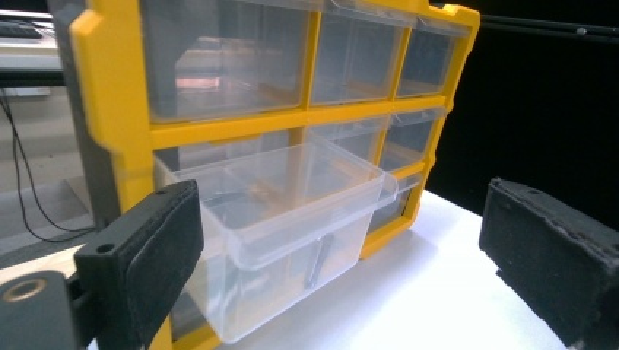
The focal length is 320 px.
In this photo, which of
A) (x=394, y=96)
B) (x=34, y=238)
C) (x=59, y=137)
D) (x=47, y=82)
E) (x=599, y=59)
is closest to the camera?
(x=394, y=96)

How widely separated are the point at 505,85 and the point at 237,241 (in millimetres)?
1193

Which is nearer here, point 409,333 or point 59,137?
point 409,333

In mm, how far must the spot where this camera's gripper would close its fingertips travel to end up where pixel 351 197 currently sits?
65

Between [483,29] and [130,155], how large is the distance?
4.011 ft

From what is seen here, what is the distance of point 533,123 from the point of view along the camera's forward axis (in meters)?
1.017

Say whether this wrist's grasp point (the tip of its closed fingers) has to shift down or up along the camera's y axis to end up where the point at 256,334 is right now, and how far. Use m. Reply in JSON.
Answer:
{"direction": "down", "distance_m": 0.149}

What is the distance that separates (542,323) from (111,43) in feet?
1.608

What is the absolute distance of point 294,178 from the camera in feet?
0.821

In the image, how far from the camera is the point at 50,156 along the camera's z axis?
1.148 m

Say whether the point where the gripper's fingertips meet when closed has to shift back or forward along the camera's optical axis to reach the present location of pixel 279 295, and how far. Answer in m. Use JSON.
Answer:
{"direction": "forward", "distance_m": 0.075}

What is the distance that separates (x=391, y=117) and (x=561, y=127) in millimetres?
942

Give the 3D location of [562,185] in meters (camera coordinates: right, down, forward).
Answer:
(0.806, 0.034, 1.001)

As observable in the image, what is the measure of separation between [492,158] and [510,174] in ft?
0.259

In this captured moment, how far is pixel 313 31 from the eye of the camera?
0.729 ft

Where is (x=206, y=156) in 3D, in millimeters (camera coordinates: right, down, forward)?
(-69, -12, 212)

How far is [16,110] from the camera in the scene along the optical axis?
1.025 meters

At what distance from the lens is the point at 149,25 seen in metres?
0.155

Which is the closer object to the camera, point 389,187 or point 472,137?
point 389,187

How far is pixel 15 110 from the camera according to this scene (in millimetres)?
1023

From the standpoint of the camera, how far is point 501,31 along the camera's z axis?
3.365 ft

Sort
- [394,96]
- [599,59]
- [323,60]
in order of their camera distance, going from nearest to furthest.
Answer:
[323,60]
[394,96]
[599,59]

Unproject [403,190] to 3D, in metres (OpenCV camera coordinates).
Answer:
(0.125, 0.020, 0.423)

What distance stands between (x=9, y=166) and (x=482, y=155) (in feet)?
5.439

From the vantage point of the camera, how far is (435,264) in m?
0.440

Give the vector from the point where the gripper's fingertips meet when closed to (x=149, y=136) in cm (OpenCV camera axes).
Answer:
(-9.5, -2.8, 5.4)

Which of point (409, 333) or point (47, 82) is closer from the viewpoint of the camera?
point (409, 333)
